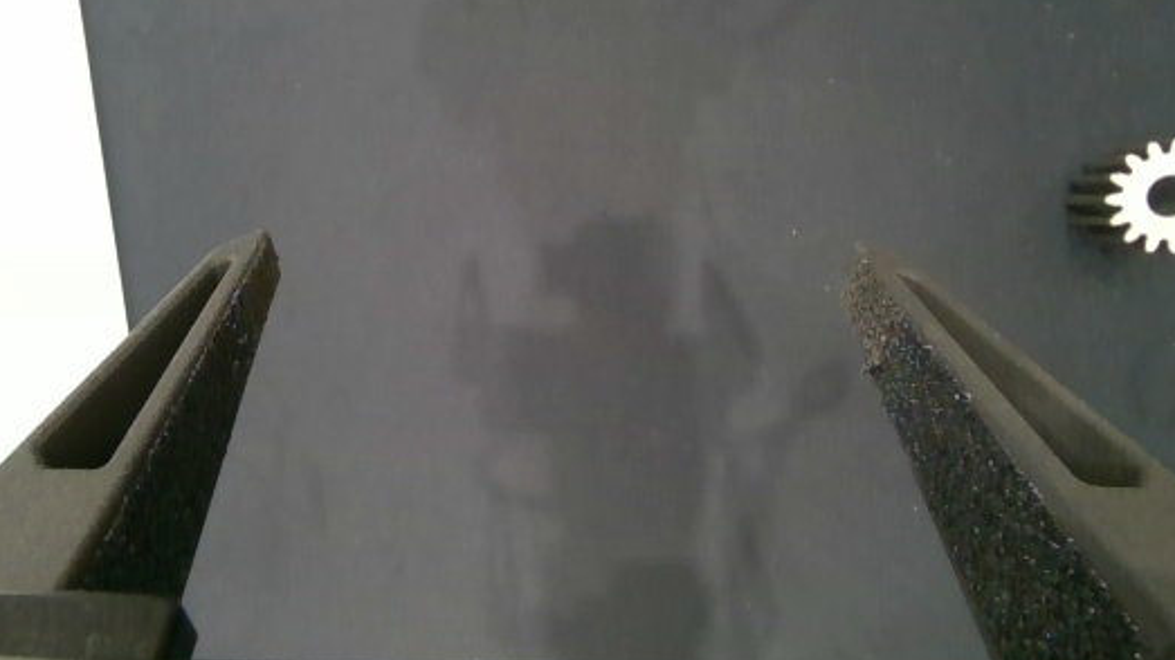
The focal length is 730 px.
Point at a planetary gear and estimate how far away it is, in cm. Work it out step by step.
Position in the image: (1144, 194)
Opposite edges: (1142, 153), (1142, 245)
Size in pixels = 245 - 153 = 92 px
True size ~ 3.4 cm
Distance from the camera = focal length * true size / size in pixels = 730 * 3.4 / 92 = 27.0 cm
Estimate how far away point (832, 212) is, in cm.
31.0
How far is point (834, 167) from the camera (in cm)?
30.8
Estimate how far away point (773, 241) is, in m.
0.315
